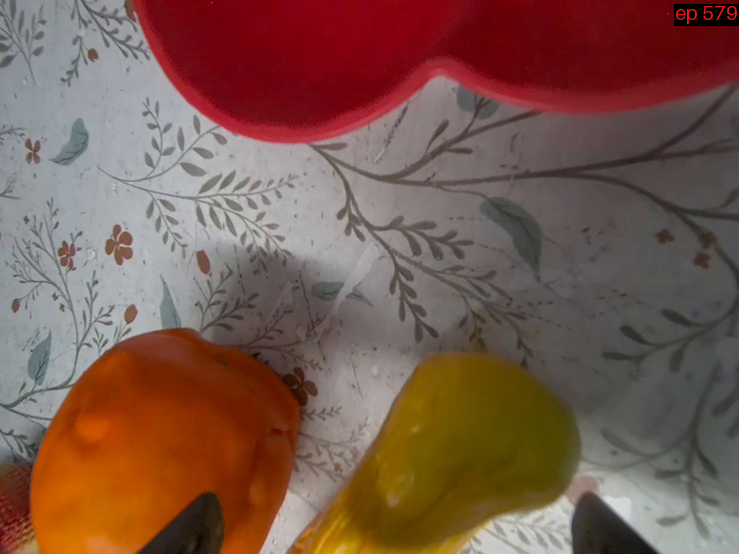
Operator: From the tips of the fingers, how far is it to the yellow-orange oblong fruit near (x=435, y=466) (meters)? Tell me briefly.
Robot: About 0.016 meters from the yellow-orange oblong fruit near (x=435, y=466).
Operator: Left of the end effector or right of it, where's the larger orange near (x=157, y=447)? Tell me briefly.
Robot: That's left.
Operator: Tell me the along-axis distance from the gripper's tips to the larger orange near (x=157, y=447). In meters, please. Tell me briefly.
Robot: Roughly 0.013 meters.
